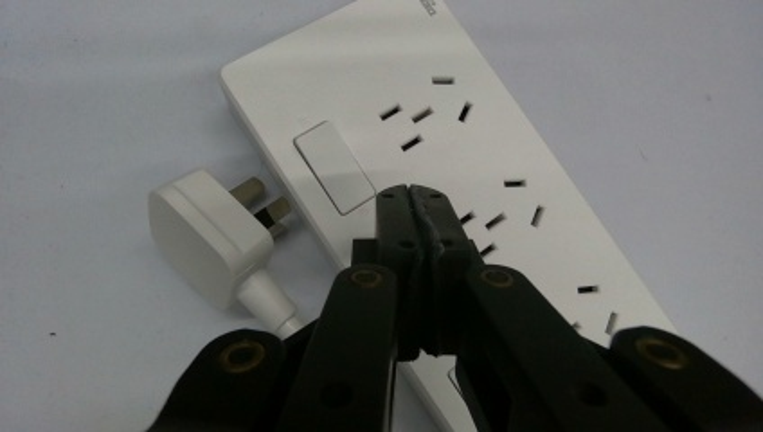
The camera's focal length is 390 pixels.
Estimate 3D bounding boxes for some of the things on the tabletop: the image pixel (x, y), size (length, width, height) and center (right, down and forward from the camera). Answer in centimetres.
white power plug: [207, 233]; [5.4, 3.8, 3.8]; [-4.2, 1.1, 12.4] cm

